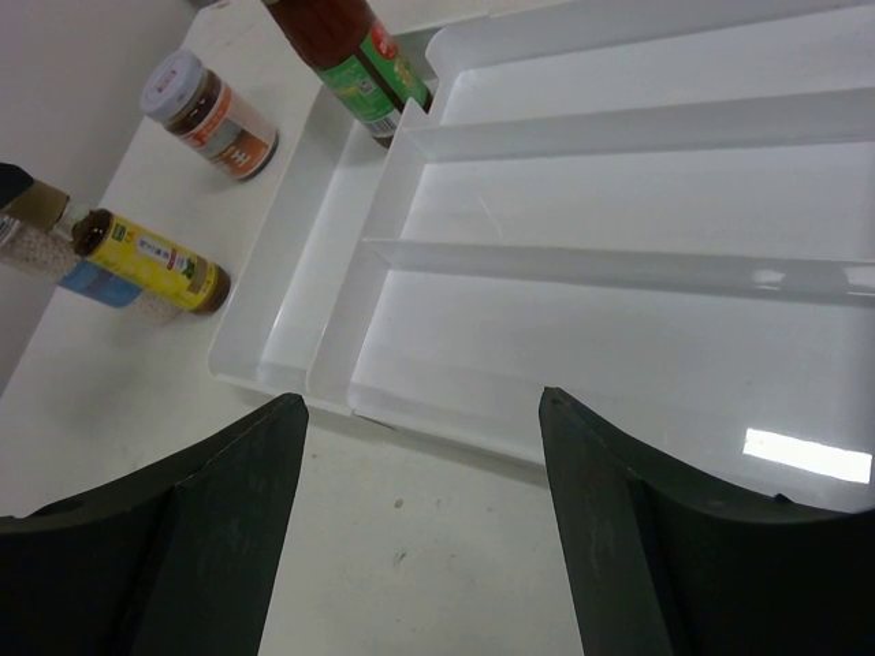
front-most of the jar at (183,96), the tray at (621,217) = tray
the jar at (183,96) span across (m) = 0.056
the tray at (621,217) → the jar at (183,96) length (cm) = 33.8
